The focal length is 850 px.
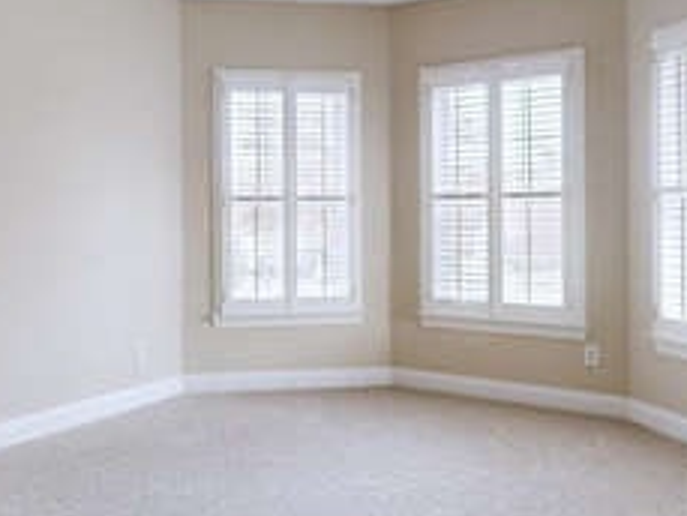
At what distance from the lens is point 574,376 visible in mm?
5305

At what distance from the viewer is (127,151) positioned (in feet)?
16.7

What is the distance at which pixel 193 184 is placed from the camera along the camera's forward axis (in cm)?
556

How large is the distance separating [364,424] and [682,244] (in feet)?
6.34

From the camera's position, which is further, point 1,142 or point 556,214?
point 556,214

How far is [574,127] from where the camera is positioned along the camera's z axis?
5204mm

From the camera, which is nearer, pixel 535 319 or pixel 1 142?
pixel 1 142

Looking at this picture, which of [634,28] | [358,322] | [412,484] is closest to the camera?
[412,484]

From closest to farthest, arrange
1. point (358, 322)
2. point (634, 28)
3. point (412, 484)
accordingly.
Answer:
point (412, 484) → point (634, 28) → point (358, 322)

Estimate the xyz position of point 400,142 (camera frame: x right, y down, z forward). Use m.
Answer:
(0.36, -0.79, 5.82)

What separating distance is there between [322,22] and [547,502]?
136 inches

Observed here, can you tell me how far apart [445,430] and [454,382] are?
3.06 feet

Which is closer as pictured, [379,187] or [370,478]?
[370,478]

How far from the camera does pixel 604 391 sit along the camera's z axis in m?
5.22

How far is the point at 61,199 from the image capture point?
4611 millimetres

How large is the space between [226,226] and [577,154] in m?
2.22

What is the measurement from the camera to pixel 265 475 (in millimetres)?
3942

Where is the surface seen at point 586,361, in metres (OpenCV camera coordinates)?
(1.40, 0.60, 5.26)

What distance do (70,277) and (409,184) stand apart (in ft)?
7.72

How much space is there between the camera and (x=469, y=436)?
470cm

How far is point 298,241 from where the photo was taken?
225 inches

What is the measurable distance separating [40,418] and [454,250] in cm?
278

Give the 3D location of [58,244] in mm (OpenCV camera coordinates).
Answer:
(-1600, -75, 4595)
